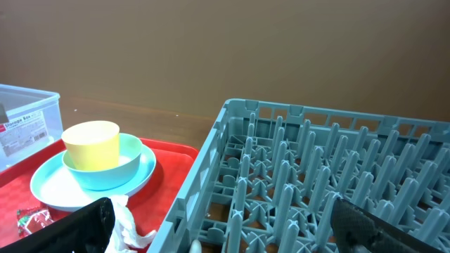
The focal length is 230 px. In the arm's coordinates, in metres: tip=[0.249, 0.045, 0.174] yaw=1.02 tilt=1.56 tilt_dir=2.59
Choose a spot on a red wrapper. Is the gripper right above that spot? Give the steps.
Red wrapper: pixel (35, 220)
Spot straight below the gripper: below the picture
Error right in the picture ~ -0.226 m
Error up in the picture ~ 0.136 m
Picture right, in the arm's axes = (cos(yaw), sin(yaw)) = (cos(1.02), sin(1.02)) = (0.523, 0.852)
Picture up, in the arm's axes = (-sin(yaw), cos(yaw)) = (-0.852, 0.523)
Move = error right * picture right + error up * picture up = -0.226 * (0.523, 0.852) + 0.136 * (-0.852, 0.523) = (-0.234, -0.121) m
Goal = tip + move = (0.249, 0.045) + (-0.234, -0.121) = (0.015, -0.076) m
Length of the move = sqrt((-0.234)**2 + (-0.121)**2) = 0.263 m
Lined up (within 0.02 m)? 0.263 >= 0.02, so no
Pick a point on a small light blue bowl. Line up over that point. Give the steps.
Small light blue bowl: pixel (100, 180)
Spot straight below the gripper: below the picture
Error right in the picture ~ -0.166 m
Error up in the picture ~ 0.189 m
Picture right, in the arm's axes = (cos(yaw), sin(yaw)) = (cos(1.02), sin(1.02)) = (0.523, 0.852)
Picture up, in the arm's axes = (-sin(yaw), cos(yaw)) = (-0.852, 0.523)
Move = error right * picture right + error up * picture up = -0.166 * (0.523, 0.852) + 0.189 * (-0.852, 0.523) = (-0.248, -0.043) m
Goal = tip + move = (0.249, 0.045) + (-0.248, -0.043) = (0.001, 0.002) m
Length of the move = sqrt((-0.248)**2 + (-0.043)**2) = 0.252 m
Lined up already (within 0.02 m)? 0.252 >= 0.02, so no
